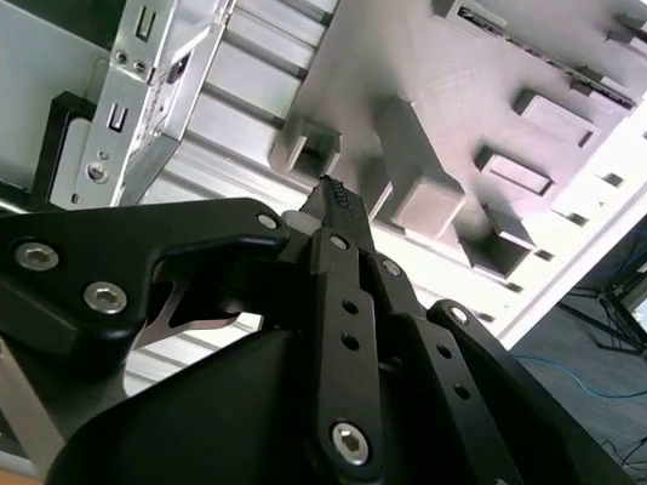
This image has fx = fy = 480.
[INFO] shallower of pixel (x=398, y=357) and pixel (x=207, y=114): pixel (x=398, y=357)
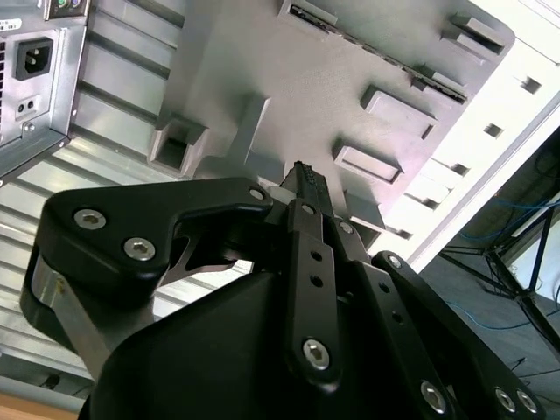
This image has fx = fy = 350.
[INFO] shallower of pixel (x=138, y=222) and pixel (x=402, y=213): pixel (x=138, y=222)
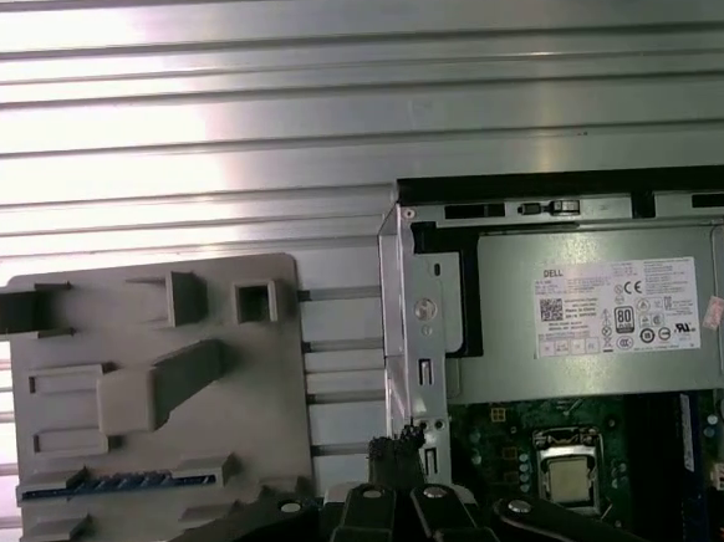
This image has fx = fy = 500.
[INFO] shallower of pixel (x=159, y=402) and pixel (x=436, y=40): pixel (x=159, y=402)
